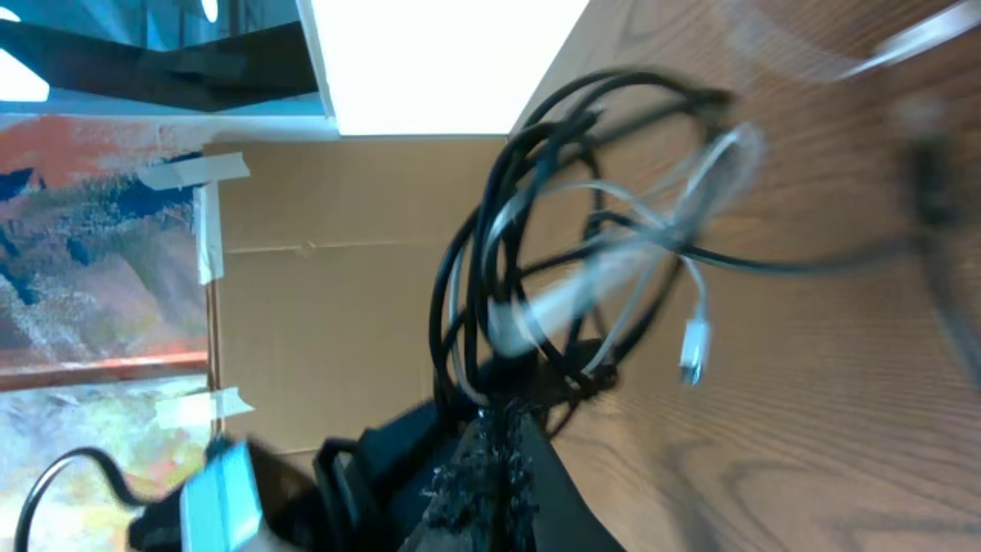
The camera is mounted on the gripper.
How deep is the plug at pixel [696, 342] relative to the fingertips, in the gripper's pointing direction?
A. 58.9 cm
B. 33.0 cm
B
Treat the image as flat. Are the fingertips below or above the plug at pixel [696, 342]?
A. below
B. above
A
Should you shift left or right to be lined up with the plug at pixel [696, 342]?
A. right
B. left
A
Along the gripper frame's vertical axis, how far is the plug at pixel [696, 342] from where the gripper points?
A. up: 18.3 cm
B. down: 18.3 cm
B
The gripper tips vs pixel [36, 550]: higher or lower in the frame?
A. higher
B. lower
A
